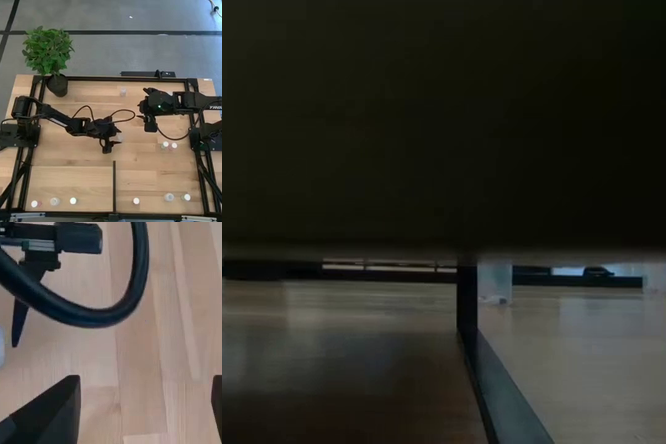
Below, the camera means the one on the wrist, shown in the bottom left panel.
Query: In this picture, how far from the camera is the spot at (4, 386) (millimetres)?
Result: approximately 300 mm
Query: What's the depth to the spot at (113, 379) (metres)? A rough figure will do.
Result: approximately 0.33 m
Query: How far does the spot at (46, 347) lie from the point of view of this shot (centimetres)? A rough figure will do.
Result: approximately 32 cm
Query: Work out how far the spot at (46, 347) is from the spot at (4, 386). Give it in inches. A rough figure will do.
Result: approximately 2 in
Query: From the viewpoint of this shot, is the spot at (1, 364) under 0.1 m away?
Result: nope
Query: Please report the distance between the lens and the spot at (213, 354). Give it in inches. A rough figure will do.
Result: approximately 15 in
